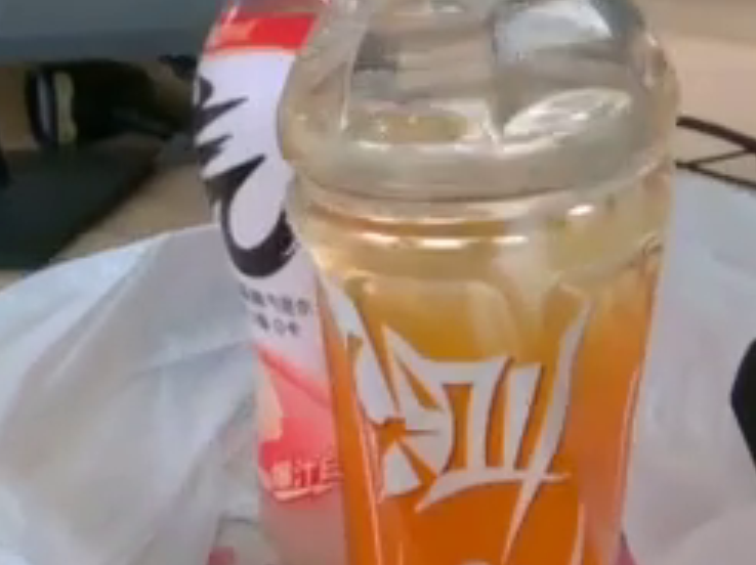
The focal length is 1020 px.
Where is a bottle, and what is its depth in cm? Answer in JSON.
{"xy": [484, 90], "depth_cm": 15.5}
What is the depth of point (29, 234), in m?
0.629
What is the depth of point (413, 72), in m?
0.159
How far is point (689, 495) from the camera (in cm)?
27.1
